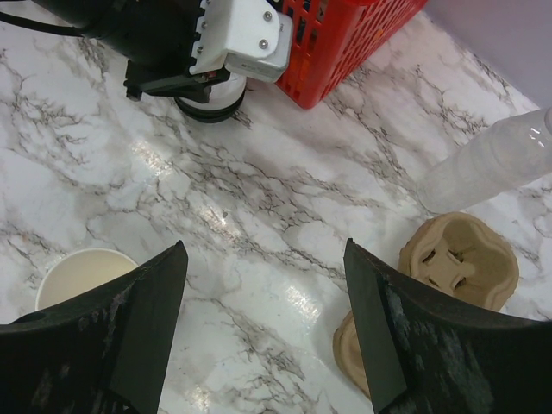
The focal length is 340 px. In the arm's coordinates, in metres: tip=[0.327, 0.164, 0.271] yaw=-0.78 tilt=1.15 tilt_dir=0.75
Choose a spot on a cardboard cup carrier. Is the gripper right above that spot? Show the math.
Cardboard cup carrier: at (457, 260)
Where the gripper would land: (253, 286)
Offset right in the image ≈ 0.234 m
Offset up in the image ≈ 0.026 m
Image right, in the arm's axes = (cos(yaw), sin(yaw)) = (cos(-0.78), sin(-0.78)) = (0.711, -0.703)
Image up, in the arm's axes = (-sin(yaw), cos(yaw)) = (0.703, 0.711)
Move = offset right × image right + offset up × image up = 0.234 × (0.711, -0.703) + 0.026 × (0.703, 0.711) = (0.185, -0.146) m
New position = tip + move = (0.327, 0.164) + (0.185, -0.146) = (0.512, 0.018) m
Length of the move = √(0.185² + (-0.146)²) = 0.236 m
Lined up (within 0.02 m)? 0.236 ≥ 0.02, so no
